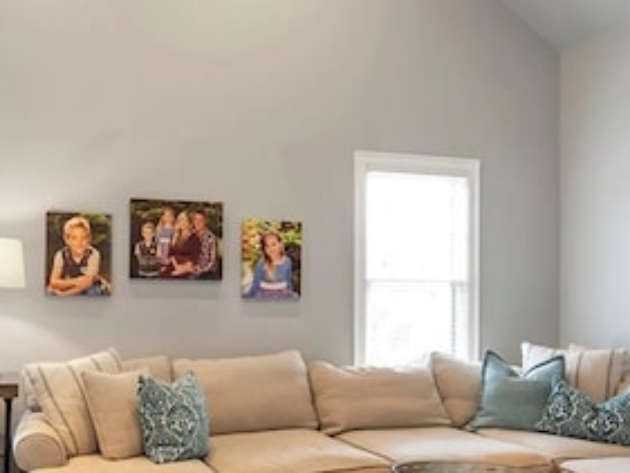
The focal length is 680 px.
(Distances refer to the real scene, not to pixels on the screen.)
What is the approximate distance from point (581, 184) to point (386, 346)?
177 cm

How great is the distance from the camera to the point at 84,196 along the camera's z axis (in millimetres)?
3938

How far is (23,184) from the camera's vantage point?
3.80m

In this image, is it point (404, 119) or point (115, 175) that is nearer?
point (115, 175)

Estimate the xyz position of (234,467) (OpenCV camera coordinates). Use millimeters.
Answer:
(-374, 1063, 3040)

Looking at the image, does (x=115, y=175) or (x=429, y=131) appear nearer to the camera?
(x=115, y=175)

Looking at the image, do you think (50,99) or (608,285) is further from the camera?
(608,285)

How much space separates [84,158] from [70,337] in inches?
42.6

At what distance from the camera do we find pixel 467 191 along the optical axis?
16.7 ft

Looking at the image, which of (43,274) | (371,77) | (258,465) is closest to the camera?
(258,465)

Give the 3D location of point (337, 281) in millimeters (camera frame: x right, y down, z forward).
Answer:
(119, 306, 4593)

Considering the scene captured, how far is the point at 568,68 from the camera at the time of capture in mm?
5406

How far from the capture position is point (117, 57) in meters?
4.10

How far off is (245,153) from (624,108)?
8.07 ft

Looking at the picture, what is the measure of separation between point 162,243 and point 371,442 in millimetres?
1673

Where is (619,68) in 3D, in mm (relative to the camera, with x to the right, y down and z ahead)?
(1895, -1055, 5004)

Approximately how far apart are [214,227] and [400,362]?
63.0 inches

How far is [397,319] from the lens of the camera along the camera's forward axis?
482cm

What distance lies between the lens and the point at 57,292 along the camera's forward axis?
381 cm

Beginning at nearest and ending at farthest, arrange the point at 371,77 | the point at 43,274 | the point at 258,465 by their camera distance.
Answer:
the point at 258,465 → the point at 43,274 → the point at 371,77

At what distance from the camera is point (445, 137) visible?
5.03m

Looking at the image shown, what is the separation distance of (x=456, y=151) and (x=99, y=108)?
246cm

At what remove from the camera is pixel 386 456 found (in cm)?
346
